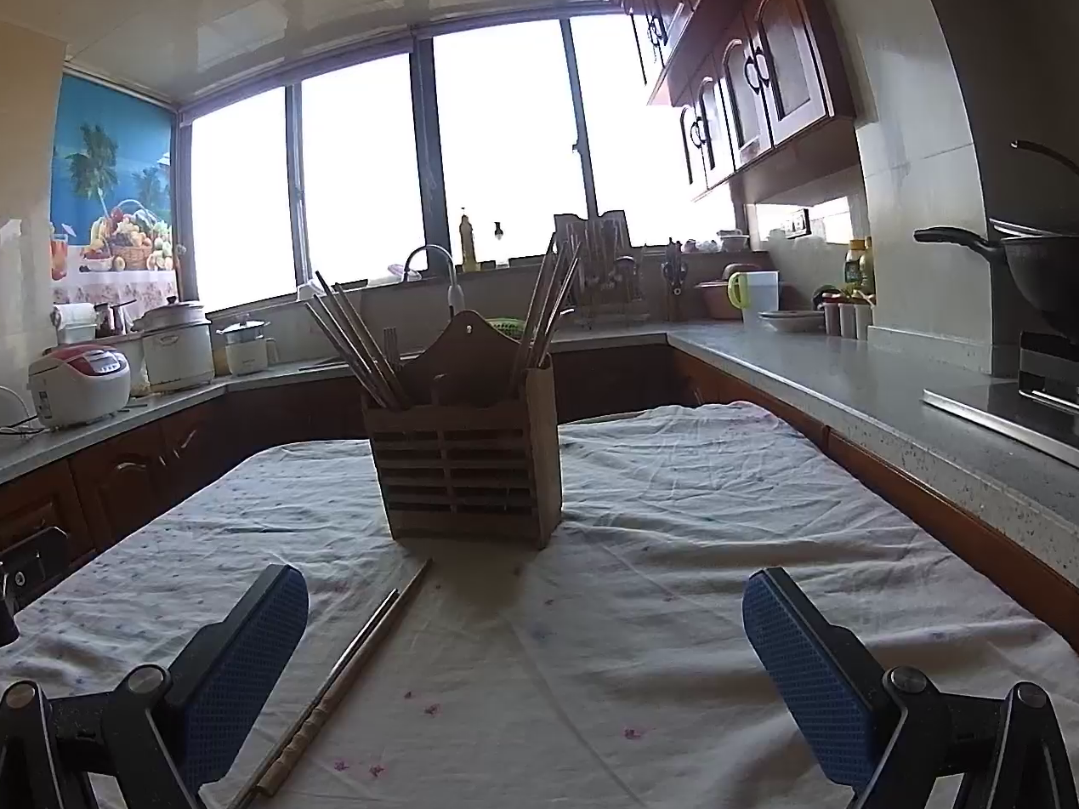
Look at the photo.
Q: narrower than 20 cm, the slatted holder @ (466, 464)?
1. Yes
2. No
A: 1.
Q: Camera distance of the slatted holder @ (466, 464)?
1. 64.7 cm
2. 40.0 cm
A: 2.
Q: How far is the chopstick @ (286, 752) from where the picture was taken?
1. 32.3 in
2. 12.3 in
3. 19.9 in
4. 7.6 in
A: 4.
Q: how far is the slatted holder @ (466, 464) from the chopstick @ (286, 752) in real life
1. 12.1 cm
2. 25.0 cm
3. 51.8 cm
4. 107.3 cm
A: 2.
